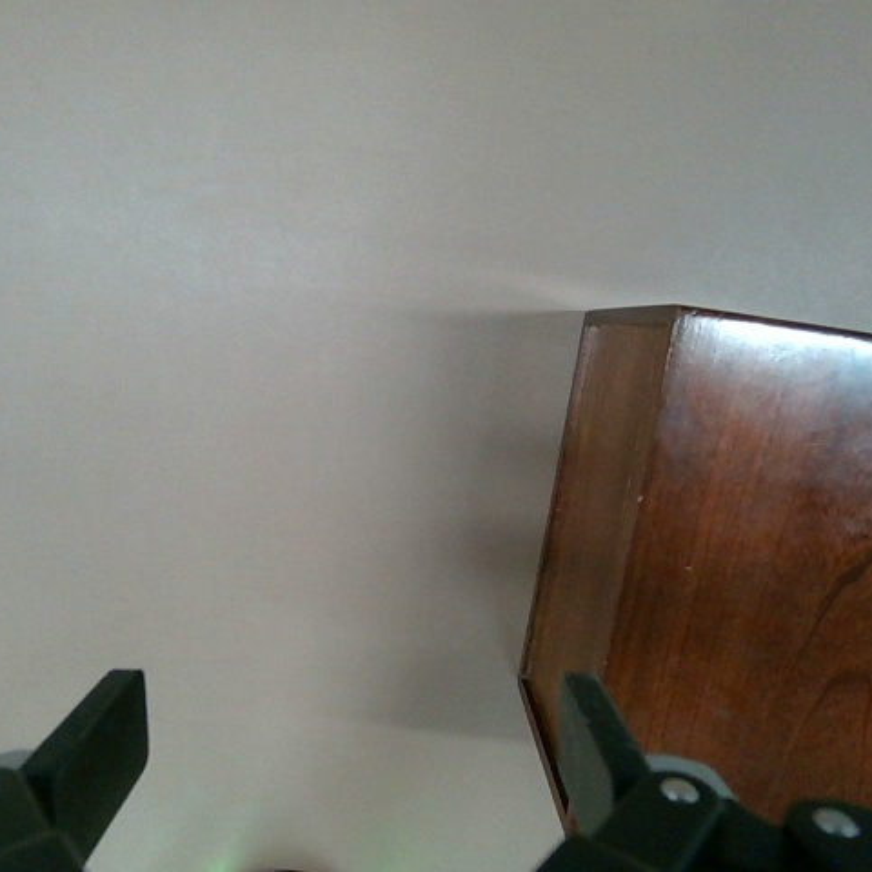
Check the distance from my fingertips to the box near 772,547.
Approx. 34.7 cm.
